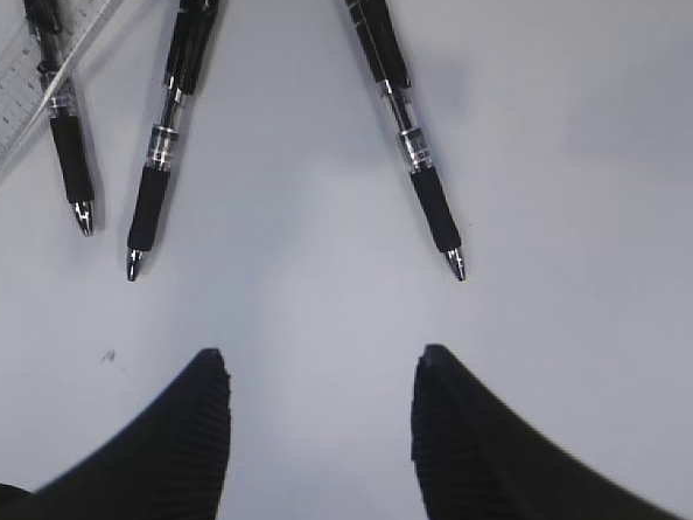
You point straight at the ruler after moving 5 in left and 1 in up.
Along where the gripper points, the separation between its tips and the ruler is 6 in.
